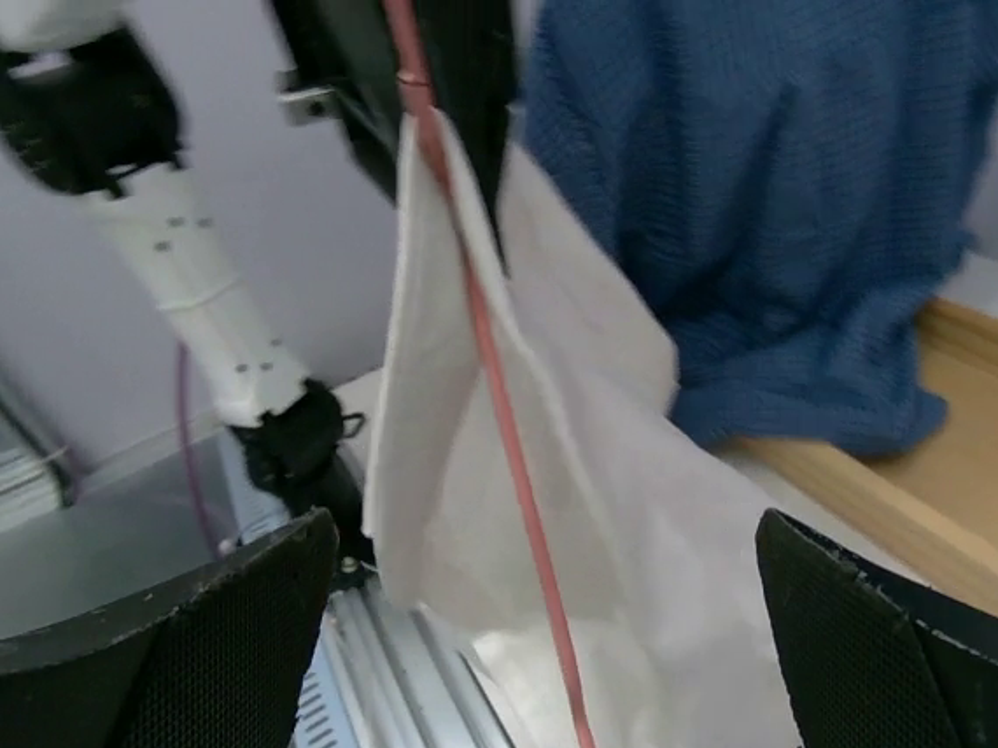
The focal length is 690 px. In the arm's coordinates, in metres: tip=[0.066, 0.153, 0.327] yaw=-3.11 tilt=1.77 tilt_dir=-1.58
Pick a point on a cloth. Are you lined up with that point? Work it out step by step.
Cloth: pixel (773, 158)
Going straight down, the gripper lands: below the image
Offset right in the image ~ 0.150 m
Offset up in the image ~ 0.414 m
Image right, in the arm's axes = (cos(yaw), sin(yaw)) = (cos(-3.11), sin(-3.11)) = (-1.000, -0.032)
Image up, in the arm's axes = (-sin(yaw), cos(yaw)) = (0.032, -1.000)
Move = offset right * image right + offset up * image up = 0.150 * (-1.000, -0.032) + 0.414 * (0.032, -1.000) = (-0.137, -0.419) m
Target = tip + move = (0.066, 0.153) + (-0.137, -0.419) = (-0.071, -0.266) m
Length of the move = sqrt((-0.137)**2 + (-0.419)**2) = 0.441 m
Lined up (within 0.02 m)? 0.441 >= 0.02, so no
